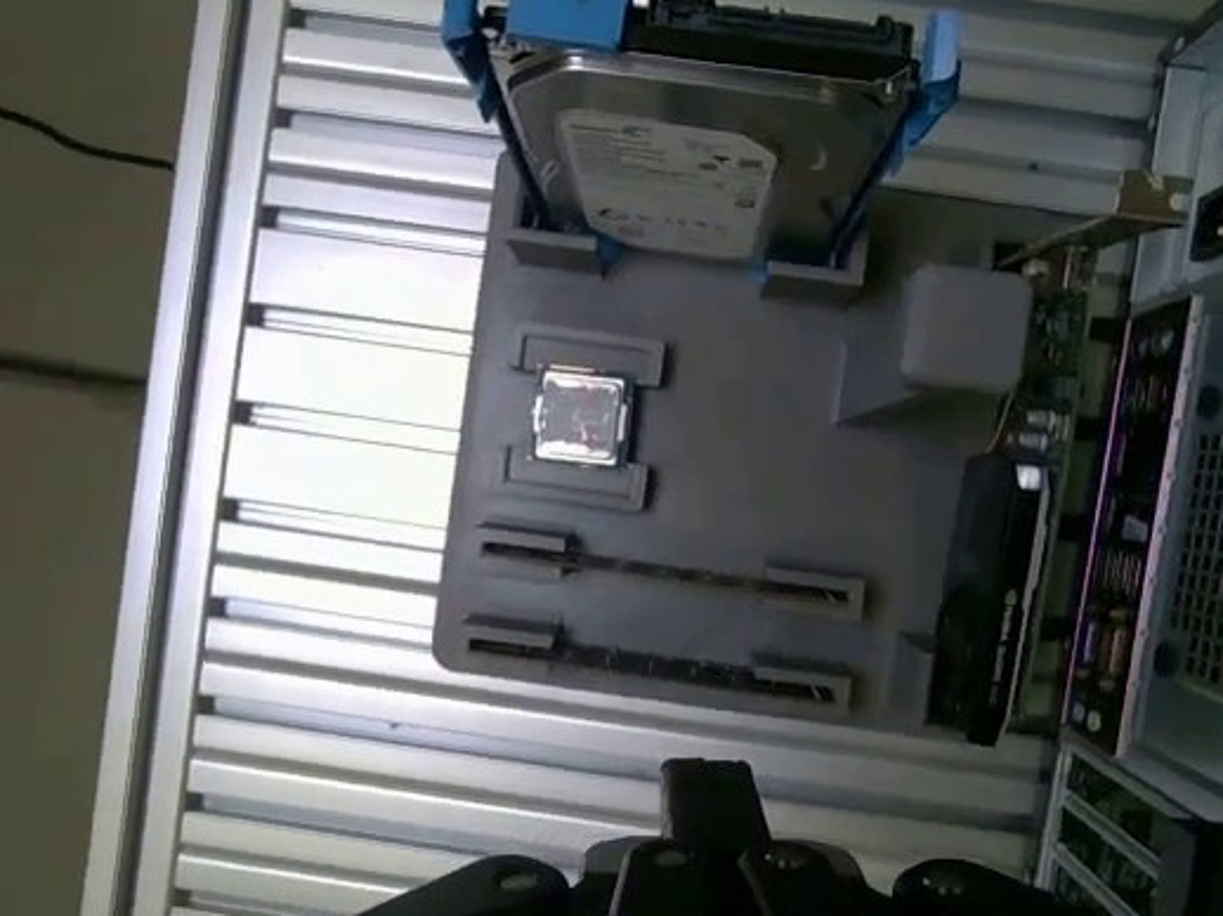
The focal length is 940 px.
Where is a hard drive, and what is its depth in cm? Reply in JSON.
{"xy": [678, 123], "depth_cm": 23.6}
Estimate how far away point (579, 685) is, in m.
0.362
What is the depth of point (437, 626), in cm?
36.2
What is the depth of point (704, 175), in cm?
26.9
